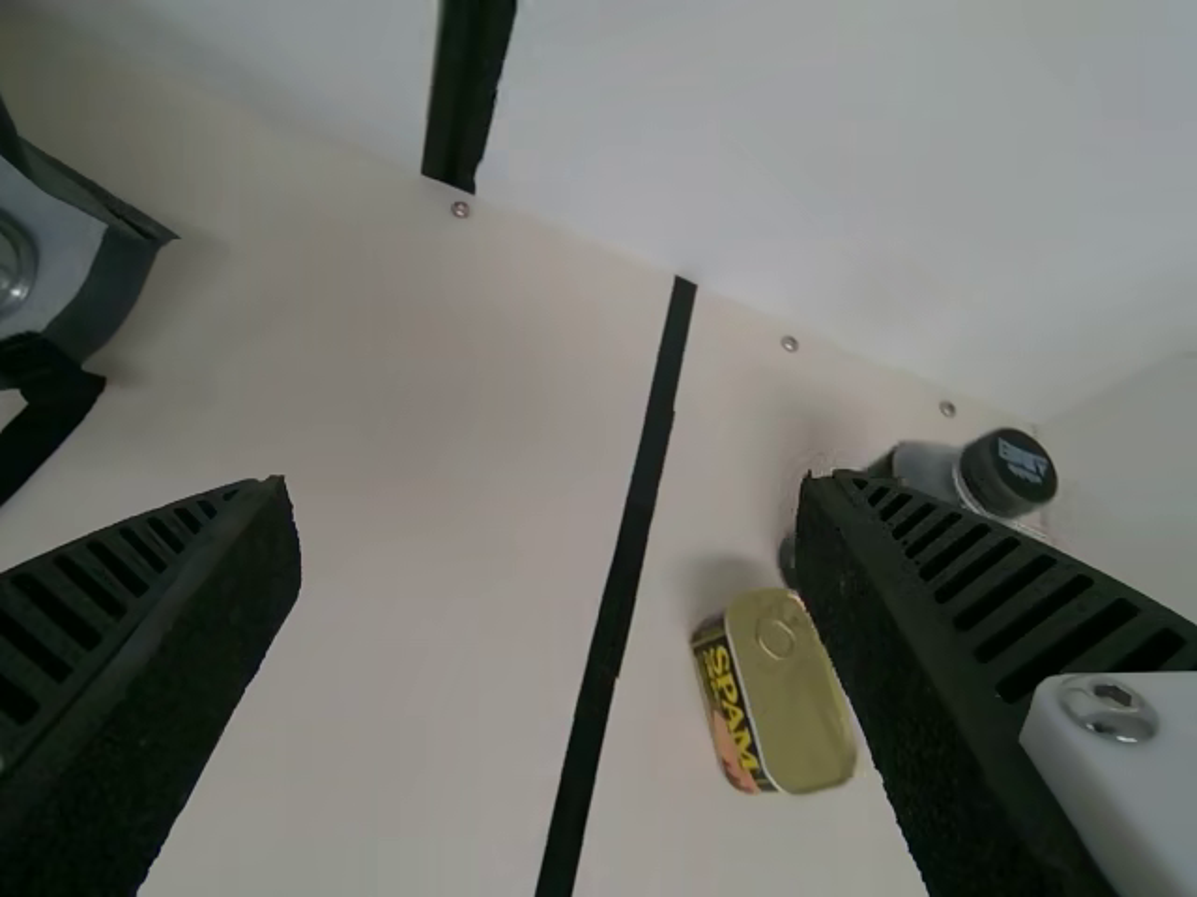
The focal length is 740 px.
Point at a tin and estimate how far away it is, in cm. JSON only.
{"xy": [807, 681], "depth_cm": 37.8}
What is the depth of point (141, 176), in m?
0.441
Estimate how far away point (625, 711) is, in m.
0.390
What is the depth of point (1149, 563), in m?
0.464
